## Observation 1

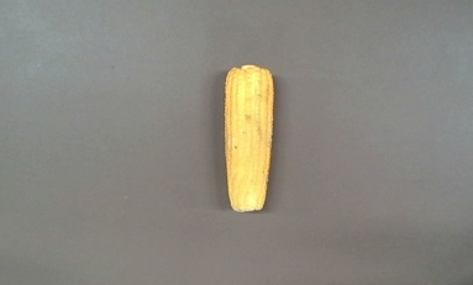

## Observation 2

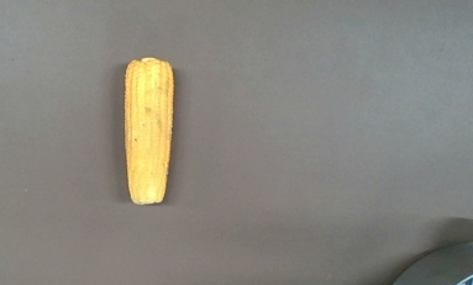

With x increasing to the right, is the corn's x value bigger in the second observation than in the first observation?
No.

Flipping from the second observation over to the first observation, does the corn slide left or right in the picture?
Right.

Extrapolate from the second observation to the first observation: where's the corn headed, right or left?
Right.

